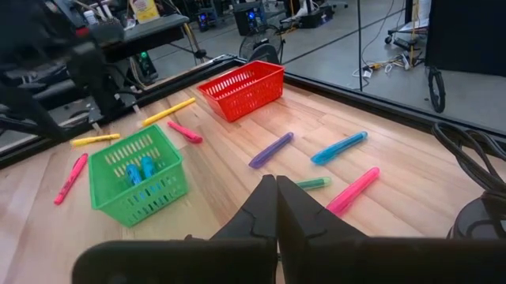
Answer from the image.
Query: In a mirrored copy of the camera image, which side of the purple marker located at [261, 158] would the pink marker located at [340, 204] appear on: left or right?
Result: left
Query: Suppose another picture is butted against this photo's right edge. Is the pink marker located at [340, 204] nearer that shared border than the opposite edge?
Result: yes
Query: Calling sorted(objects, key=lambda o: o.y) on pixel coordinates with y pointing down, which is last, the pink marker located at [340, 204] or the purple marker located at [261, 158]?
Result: the pink marker
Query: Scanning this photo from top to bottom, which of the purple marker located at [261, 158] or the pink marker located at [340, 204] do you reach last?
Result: the pink marker
